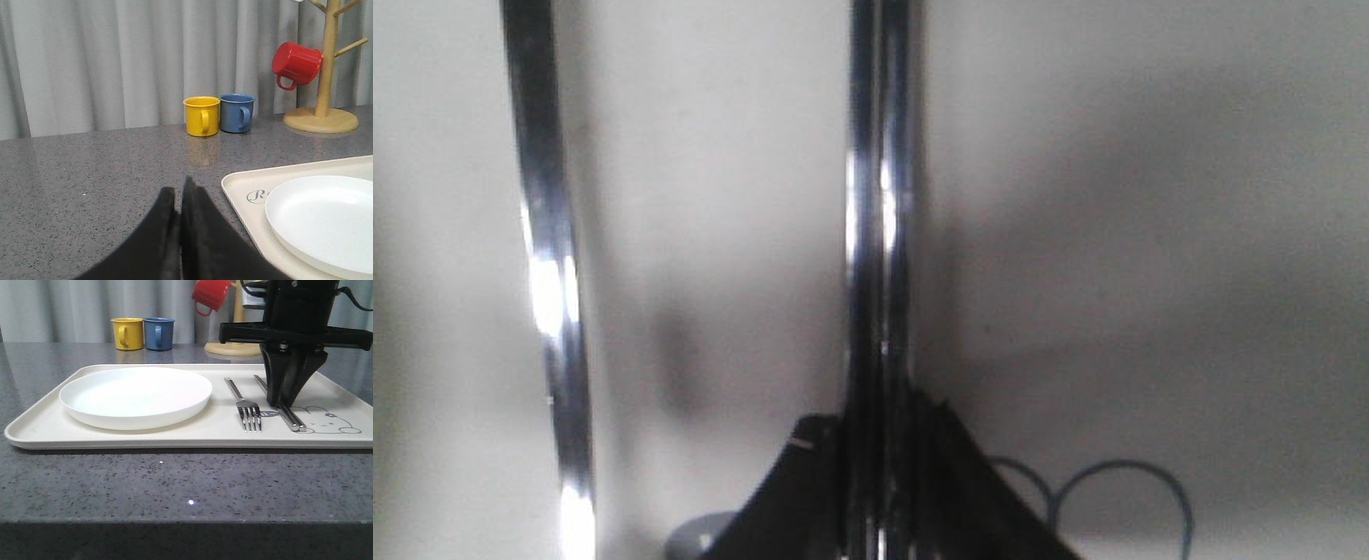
Check which of the red mug at (295, 64) and the bare grey table at (67, 183) is farther from the camera.

In this photo, of the red mug at (295, 64) and the bare grey table at (67, 183), the more distant one is the red mug.

Work out how far the spot at (43, 88) is from the red mug at (295, 64).

Measured in 3D, the distance from the spot at (43, 88) to the red mug at (295, 64) is 50.7 cm.

Estimate depth: the plate at (341, 224).

The camera sees the plate at (341, 224) at a depth of 39.6 cm.

How far does the wooden mug tree at (325, 59) sit from the plate at (341, 224)?

The real-world distance between the plate at (341, 224) and the wooden mug tree at (325, 59) is approximately 40.7 cm.

Let me know whether the spot at (331, 198) is farther from the camera than 110 cm.

No.

Camera distance of the yellow mug at (201, 116)?

The distance from the camera to the yellow mug at (201, 116) is 66.6 cm.

Farther one, the blue mug at (237, 113) or the spot at (70, 238)?

Of the blue mug at (237, 113) and the spot at (70, 238), the more distant from the viewpoint is the blue mug at (237, 113).

Which has the larger distance to the camera, the wooden mug tree at (325, 59) or the spot at (321, 235)?

Checking the wooden mug tree at (325, 59) against the spot at (321, 235), the farther from the camera turns out to be the wooden mug tree at (325, 59).

